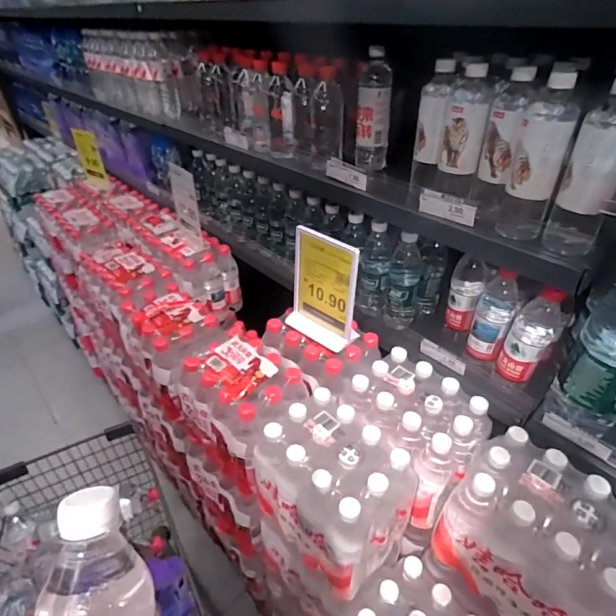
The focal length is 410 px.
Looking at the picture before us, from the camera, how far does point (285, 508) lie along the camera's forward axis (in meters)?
0.711

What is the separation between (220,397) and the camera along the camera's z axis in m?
0.802

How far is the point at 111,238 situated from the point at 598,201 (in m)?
1.513

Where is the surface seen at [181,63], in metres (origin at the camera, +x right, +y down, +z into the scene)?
(-0.387, -0.749, 1.270)

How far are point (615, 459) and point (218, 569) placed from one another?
1295 mm

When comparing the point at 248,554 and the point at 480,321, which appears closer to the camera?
the point at 480,321

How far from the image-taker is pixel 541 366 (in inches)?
30.37

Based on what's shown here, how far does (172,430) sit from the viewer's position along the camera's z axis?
41.68 inches

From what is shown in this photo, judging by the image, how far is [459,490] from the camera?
2.211ft

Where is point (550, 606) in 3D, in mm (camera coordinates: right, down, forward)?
(342, 421, 584)

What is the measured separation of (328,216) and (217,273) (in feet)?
1.540

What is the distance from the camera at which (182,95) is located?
131.9cm

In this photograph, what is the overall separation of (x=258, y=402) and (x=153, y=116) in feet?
3.490

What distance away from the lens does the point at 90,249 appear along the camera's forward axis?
1.502 metres

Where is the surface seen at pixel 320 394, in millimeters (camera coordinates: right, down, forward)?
(24, 164, 786)

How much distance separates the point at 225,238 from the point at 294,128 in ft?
1.721

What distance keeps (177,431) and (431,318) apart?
687 mm

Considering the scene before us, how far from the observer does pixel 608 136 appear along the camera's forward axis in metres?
0.480

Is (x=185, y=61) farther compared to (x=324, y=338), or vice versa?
(x=185, y=61)

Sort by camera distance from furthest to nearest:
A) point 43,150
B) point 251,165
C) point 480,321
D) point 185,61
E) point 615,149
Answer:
point 43,150
point 185,61
point 251,165
point 480,321
point 615,149

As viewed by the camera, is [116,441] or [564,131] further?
[116,441]

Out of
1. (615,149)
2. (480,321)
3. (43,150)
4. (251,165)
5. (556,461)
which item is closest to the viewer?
(615,149)

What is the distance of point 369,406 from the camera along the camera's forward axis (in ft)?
2.637
